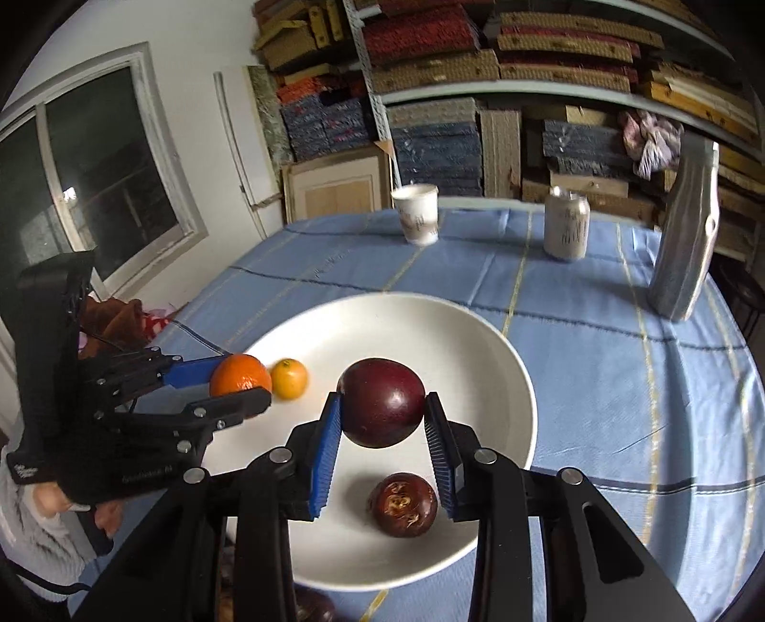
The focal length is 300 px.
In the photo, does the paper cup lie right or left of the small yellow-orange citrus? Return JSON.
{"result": "right"}

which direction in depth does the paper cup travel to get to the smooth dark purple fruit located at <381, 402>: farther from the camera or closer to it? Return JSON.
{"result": "closer"}

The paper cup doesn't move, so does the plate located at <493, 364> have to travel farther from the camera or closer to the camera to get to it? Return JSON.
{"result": "farther"}

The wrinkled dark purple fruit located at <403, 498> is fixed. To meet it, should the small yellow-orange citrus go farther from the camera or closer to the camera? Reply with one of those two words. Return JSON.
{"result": "closer"}

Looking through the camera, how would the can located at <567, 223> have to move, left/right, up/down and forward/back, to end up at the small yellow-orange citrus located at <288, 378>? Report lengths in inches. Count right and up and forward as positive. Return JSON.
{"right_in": -12.3, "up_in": -6.8, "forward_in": -3.0}

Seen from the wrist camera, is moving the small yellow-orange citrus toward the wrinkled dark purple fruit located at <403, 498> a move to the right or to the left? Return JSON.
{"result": "right"}

